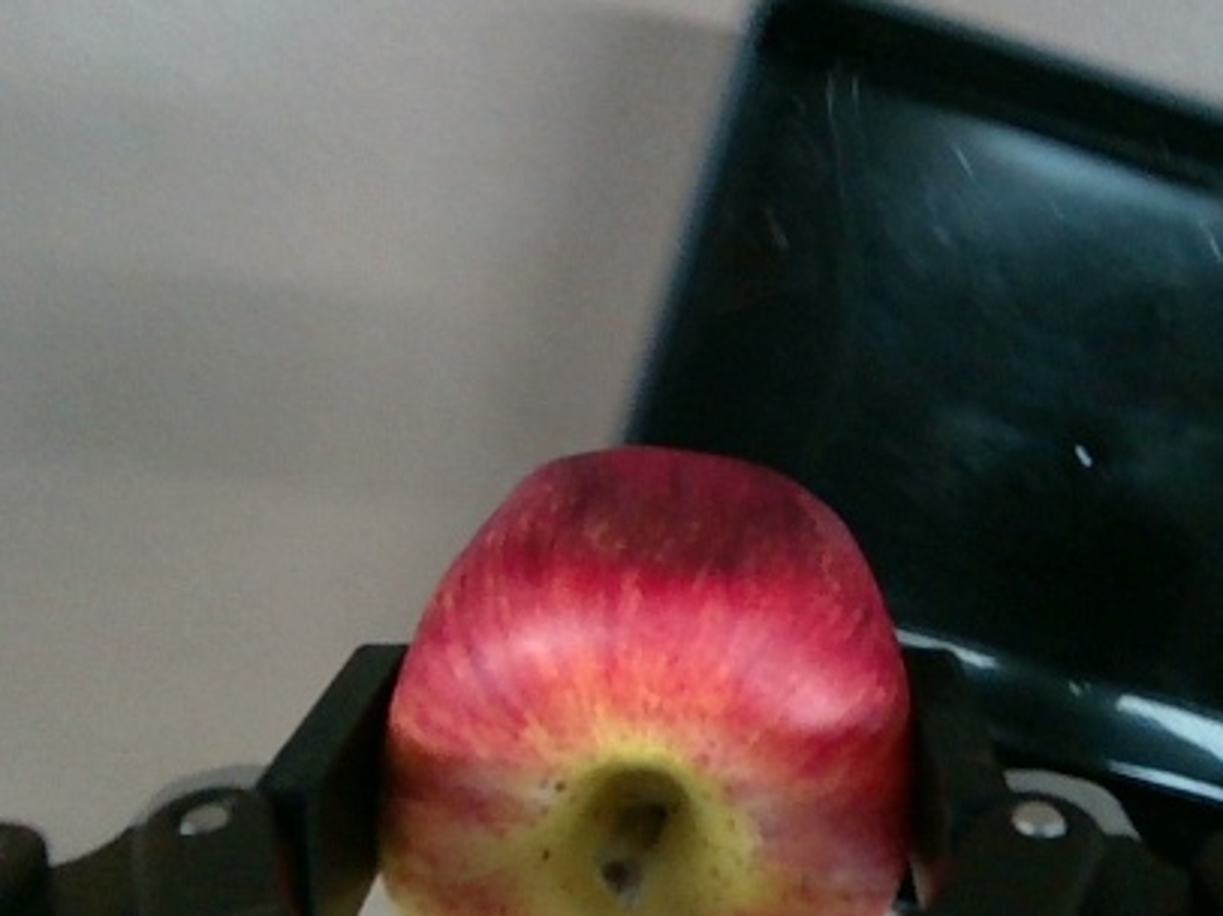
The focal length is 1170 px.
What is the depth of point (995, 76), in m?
0.341
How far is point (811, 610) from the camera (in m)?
0.134
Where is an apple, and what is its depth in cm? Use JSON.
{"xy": [646, 787], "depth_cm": 13.2}
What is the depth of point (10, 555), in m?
0.420
